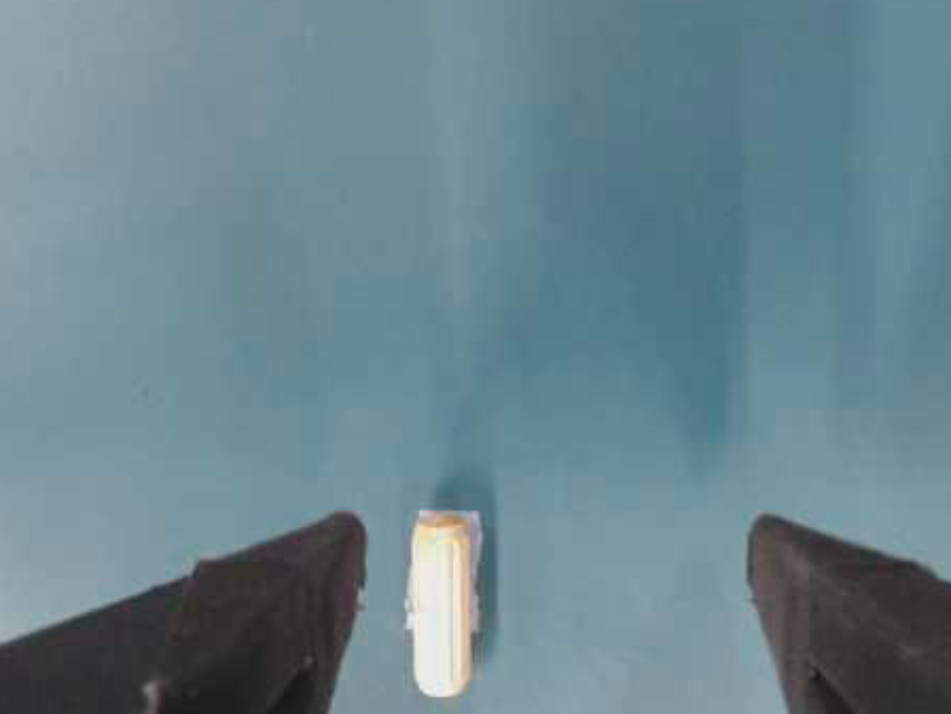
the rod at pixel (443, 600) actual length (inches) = 1.0
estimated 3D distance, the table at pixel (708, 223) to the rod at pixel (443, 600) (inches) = 2.2
